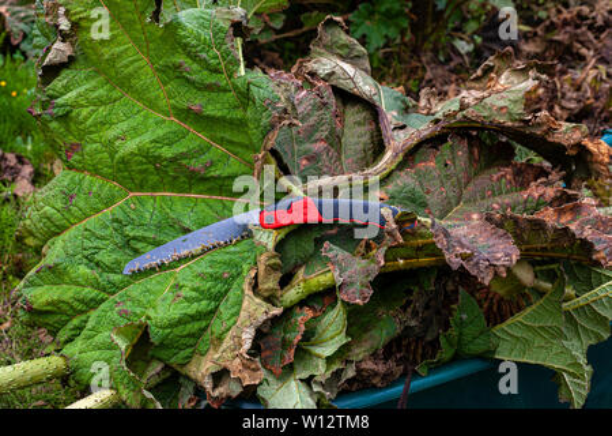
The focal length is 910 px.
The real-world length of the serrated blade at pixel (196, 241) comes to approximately 0.7 feet.
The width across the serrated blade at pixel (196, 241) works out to 0.1 feet.
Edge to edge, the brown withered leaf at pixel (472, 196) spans 0.9 feet.
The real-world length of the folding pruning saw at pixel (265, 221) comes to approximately 1.3 feet.
